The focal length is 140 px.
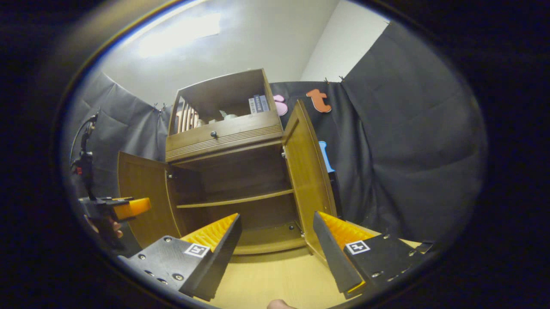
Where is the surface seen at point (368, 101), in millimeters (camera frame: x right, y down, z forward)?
(746, -512, 836)

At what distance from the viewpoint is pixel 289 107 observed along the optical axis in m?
1.032

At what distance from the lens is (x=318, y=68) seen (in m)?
1.581

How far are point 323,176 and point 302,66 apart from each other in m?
2.665

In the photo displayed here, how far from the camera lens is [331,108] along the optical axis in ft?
3.395

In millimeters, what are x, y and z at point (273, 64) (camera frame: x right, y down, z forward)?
(-48, -1839, 1855)

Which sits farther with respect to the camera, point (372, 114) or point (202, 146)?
point (372, 114)

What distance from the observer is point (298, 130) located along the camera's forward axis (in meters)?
0.316

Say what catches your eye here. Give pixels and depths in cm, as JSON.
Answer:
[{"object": "cabinet", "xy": [223, 129], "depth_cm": 54.9}]

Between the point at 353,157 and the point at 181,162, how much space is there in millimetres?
1076

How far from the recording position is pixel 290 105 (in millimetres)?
1035

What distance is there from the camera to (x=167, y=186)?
43.8cm

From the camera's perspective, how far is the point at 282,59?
1770mm

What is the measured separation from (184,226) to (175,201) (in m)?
0.136

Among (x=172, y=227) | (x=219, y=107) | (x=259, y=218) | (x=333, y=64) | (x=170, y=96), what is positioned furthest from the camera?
(x=170, y=96)

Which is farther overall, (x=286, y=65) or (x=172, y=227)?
(x=286, y=65)

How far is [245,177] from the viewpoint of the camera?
2.595ft

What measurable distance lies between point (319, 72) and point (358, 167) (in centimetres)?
166.3
